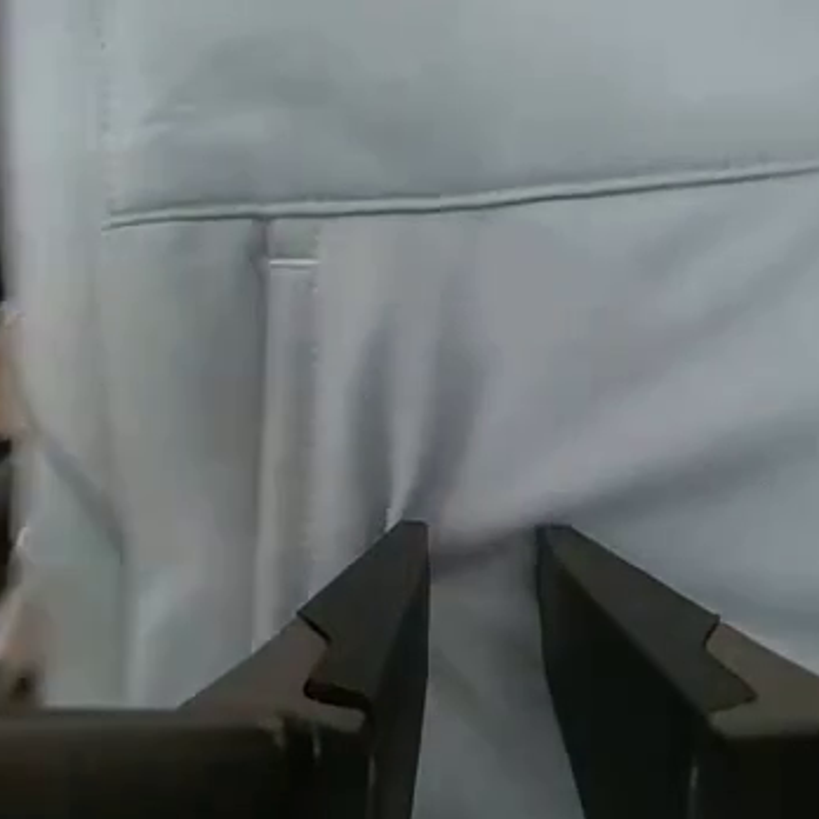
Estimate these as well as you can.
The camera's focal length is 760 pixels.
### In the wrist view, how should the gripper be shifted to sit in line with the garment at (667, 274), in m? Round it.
0.03 meters to the right, 0.04 meters up

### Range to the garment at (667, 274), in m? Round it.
Approx. 0.11 meters

